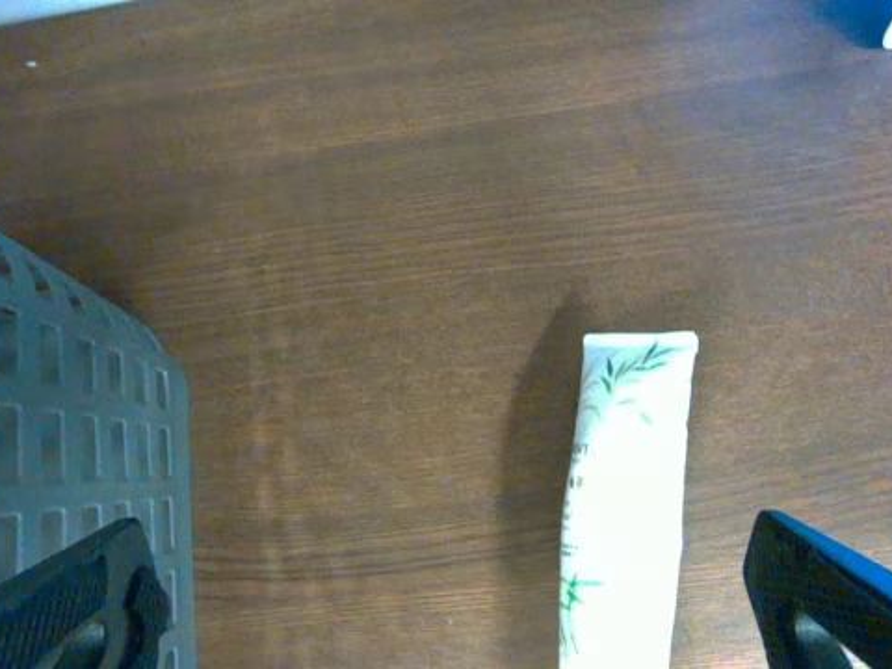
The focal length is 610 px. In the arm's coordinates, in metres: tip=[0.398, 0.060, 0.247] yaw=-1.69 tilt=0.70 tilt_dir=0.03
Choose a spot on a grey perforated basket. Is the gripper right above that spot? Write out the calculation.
Grey perforated basket: pixel (25, 387)
Where the gripper would land: (504, 501)
Error right in the picture ≈ -0.168 m
Error up in the picture ≈ 0.041 m
Picture right, in the arm's axes = (cos(yaw), sin(yaw)) = (cos(-1.69), sin(-1.69)) = (-0.119, -0.993)
Picture up, in the arm's axes = (-sin(yaw), cos(yaw)) = (0.993, -0.119)
Move = error right × picture right + error up × picture up = -0.168 × (-0.119, -0.993) + 0.041 × (0.993, -0.119) = (0.061, 0.162) m
Target = tip + move = (0.398, 0.060) + (0.061, 0.162) = (0.459, 0.222) m
Length of the move = √(0.061² + 0.162²) = 0.173 m
Lined up (within 0.02 m)? 0.173 ≥ 0.02, so no
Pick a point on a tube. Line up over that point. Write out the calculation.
Tube: pixel (623, 508)
Where the gripper would land: (504, 501)
Error right in the picture ≈ 0.060 m
Error up in the picture ≈ -0.002 m
Picture right, in the arm's axes = (cos(yaw), sin(yaw)) = (cos(-1.69), sin(-1.69)) = (-0.119, -0.993)
Picture up, in the arm's axes = (-sin(yaw), cos(yaw)) = (0.993, -0.119)
Move = error right × picture right + error up × picture up = 0.060 × (-0.119, -0.993) + (-0.002) × (0.993, -0.119) = (-0.009, -0.059) m
Target = tip + move = (0.398, 0.060) + (-0.009, -0.059) = (0.389, 0.001) m
Length of the move = √((-0.009)² + (-0.059)²) = 0.060 m
Lined up to begin with (within 0.02 m)? 0.060 ≥ 0.02, so no
